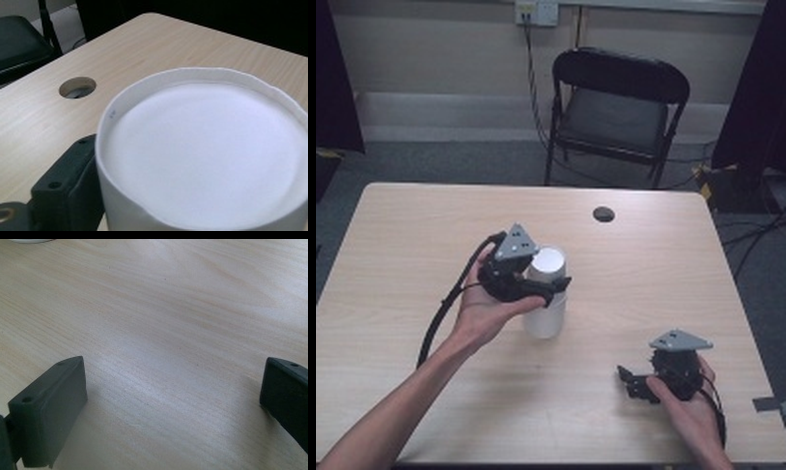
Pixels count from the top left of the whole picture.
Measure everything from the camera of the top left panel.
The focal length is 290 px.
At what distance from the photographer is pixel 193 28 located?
0.515 meters

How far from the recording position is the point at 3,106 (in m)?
0.385

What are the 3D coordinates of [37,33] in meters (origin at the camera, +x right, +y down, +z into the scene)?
(-0.406, -0.286, 1.072)

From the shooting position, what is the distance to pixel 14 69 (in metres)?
0.942

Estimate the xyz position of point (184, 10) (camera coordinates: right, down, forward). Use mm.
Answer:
(120, -409, 1159)

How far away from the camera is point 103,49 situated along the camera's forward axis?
1.574ft

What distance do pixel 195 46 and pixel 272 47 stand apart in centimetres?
12.1

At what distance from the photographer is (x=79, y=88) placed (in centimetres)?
40.5

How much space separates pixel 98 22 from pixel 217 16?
62.6cm

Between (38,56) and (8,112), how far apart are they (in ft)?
2.144

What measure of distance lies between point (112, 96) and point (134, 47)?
0.125m

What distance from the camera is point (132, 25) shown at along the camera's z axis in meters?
0.541

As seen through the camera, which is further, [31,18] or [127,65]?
[31,18]

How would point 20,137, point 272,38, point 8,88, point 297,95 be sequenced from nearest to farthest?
point 20,137 < point 297,95 < point 8,88 < point 272,38

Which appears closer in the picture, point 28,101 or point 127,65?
point 28,101

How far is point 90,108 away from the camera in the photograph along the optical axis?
370 mm

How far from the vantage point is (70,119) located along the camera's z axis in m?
0.356
